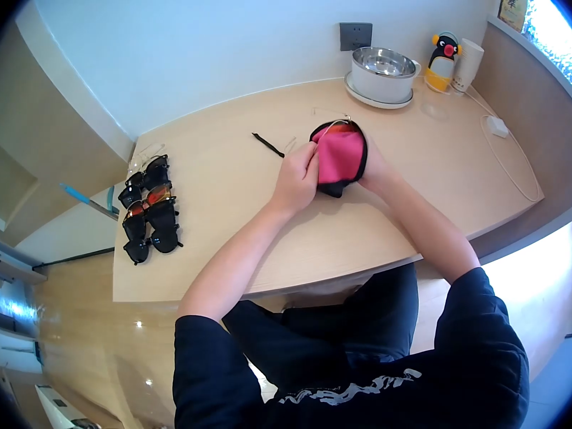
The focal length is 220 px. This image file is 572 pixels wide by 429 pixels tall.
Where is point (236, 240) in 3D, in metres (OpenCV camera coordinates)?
(-0.073, 0.038, 0.317)

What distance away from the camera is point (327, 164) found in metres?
0.300

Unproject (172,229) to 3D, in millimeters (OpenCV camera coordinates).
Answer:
(-213, 28, 375)

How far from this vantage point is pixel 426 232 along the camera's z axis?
0.287 m

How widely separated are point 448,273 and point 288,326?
0.490 metres

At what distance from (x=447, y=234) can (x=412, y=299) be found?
35.5 centimetres

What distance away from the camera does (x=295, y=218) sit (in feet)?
1.193

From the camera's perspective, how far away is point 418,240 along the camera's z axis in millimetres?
300

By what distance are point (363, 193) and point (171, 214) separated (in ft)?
1.177

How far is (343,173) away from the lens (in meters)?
0.305

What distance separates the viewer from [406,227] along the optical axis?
314 mm

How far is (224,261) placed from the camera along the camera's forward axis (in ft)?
0.990

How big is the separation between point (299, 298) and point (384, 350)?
22.28 inches

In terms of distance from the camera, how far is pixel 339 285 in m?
1.001

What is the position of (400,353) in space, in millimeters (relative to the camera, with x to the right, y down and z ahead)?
(296, 364, 430)

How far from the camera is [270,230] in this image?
32.7 cm
